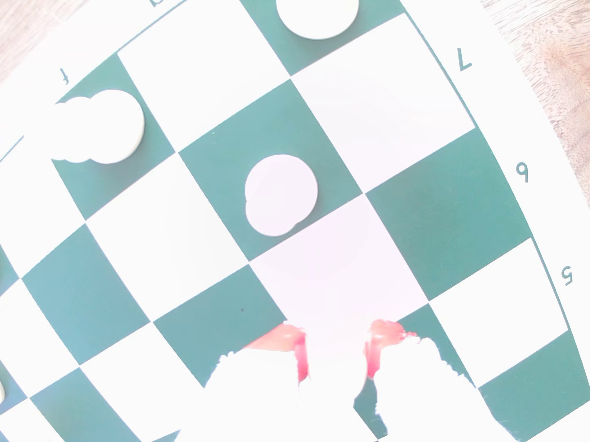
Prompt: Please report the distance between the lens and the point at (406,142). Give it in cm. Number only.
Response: 13.5

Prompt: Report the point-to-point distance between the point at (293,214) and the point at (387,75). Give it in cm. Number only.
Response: 4.6

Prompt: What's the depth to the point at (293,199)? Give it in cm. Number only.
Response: 13.6

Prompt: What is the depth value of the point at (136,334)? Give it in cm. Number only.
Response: 15.3

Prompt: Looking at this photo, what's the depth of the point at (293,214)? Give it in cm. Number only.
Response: 13.7

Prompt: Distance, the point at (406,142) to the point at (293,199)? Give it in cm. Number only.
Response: 3.5

